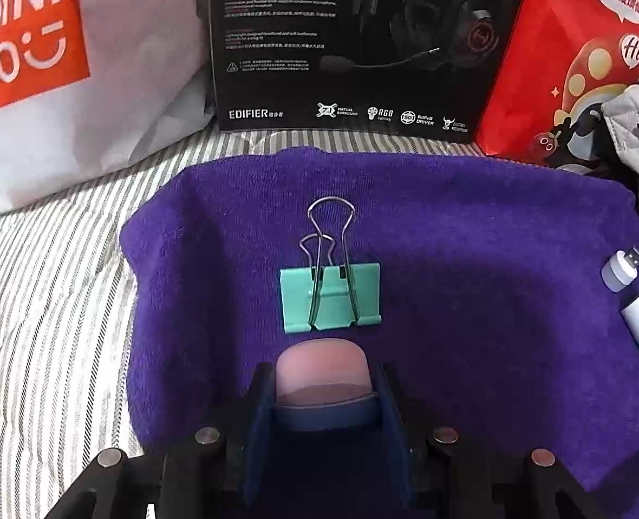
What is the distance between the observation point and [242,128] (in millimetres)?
235

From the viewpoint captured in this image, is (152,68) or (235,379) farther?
(152,68)

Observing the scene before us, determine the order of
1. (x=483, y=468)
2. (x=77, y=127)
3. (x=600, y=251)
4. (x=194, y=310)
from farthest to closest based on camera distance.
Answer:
(x=600, y=251)
(x=77, y=127)
(x=194, y=310)
(x=483, y=468)

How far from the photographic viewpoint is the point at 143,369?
0.092 meters

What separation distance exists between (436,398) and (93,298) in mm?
174

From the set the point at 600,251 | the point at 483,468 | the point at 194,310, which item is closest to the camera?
the point at 483,468

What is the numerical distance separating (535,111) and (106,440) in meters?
0.344

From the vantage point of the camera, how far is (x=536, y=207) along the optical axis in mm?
190

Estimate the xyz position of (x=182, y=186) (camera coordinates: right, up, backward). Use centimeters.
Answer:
(-6.3, 3.5, -14.3)

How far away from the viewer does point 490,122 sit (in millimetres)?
235

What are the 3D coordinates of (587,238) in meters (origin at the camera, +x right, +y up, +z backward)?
(0.202, 0.021, -0.192)

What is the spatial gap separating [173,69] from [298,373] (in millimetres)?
196

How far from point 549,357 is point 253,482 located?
0.151 meters

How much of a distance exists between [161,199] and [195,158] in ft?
0.288

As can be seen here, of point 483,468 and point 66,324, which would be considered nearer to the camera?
point 483,468

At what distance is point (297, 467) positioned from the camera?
10.4 cm

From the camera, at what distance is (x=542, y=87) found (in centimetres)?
18.9

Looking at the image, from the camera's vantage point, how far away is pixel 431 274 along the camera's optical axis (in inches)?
6.31

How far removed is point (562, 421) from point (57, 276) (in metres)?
0.284

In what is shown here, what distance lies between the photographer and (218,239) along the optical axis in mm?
149

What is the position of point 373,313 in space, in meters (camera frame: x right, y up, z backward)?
(0.023, -0.023, -0.138)

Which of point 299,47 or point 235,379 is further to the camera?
point 299,47

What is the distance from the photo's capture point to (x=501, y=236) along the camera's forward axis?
0.181 m
